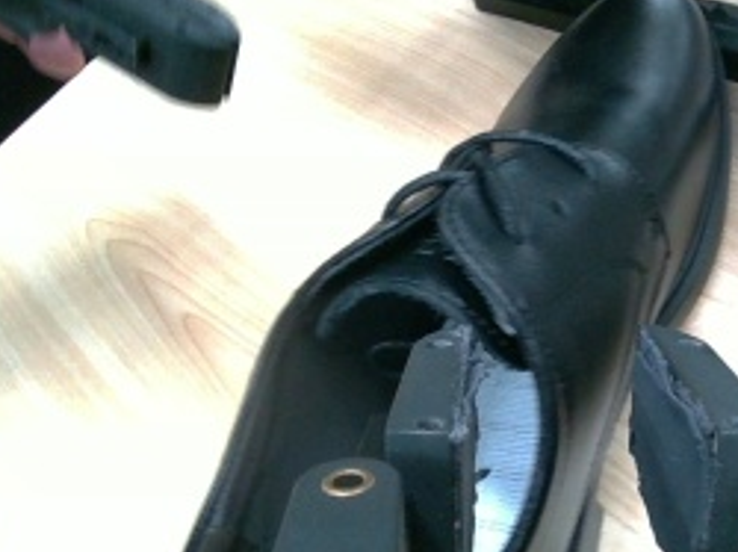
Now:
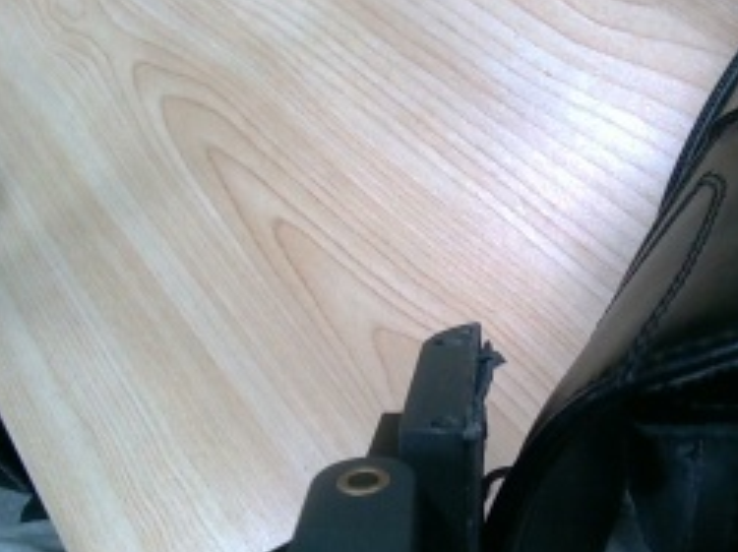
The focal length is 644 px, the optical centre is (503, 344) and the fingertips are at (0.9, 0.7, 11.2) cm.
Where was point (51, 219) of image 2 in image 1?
[13, 333]
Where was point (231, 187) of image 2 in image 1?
[154, 296]
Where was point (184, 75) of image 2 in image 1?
[124, 224]
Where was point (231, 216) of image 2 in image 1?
[153, 316]
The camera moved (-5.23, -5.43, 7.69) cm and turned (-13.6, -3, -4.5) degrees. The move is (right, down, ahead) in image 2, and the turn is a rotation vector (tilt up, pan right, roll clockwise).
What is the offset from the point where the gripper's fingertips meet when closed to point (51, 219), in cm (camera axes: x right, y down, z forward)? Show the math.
Same point in image 1: (13, 333)
Lens distortion: small
With the camera's turn undone = (13, 333) rotated by (13.6, 3, 4.5) degrees = (55, 142)
Disparity in y = 142 − 219 = -77 px
Pixels from centre = 142 − 344 = -202 px
Depth = (focal length × move down − pixels from centre × move ahead) / disparity = (644 × (-5.43) − (-202) × 7.69) / (-77) = (-3496.92 − (-1553.38)) / (-77) = -1943.54 / (-77) = 25.2 cm
Right of the camera ≈ -17.8 cm
Down from the camera ≈ -5.0 cm
From the fingertips = (right, down, depth) − fingertips = (-17.8, -5.0, 25.2) − (0.9, 0.7, 11.2) = (-18.7, -5.7, 14.0) cm
Between the fingers? no
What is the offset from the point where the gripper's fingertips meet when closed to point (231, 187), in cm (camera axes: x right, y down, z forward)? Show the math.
Same point in image 1: (154, 296)
Lens distortion: small
With the camera's turn undone = (154, 296) rotated by (13.6, 3, 4.5) degrees = (191, 113)
Disparity in y = 113 − 187 = -74 px
Pixels from centre = 113 − 344 = -231 px
Depth = (focal length × move down − pixels from centre × move ahead) / disparity = (644 × (-5.43) − (-231) × 7.69) / (-74) = (-3496.92 − (-1776.39)) / (-74) = -1720.53 / (-74) = 23.3 cm
Right of the camera = (x − centre x) × depth / focal length = (231 − 503) × 23.3 / 644 = -9.8 cm
Down from the camera = (y − centre y) × depth / focal length = (187 − 344) × 23.3 / 644 = -5.7 cm
From the fingertips = (right, down, depth) − fingertips = (-9.8, -5.7, 23.3) − (0.9, 0.7, 11.2) = (-10.7, -6.4, 12.1) cm
Between the fingers? no
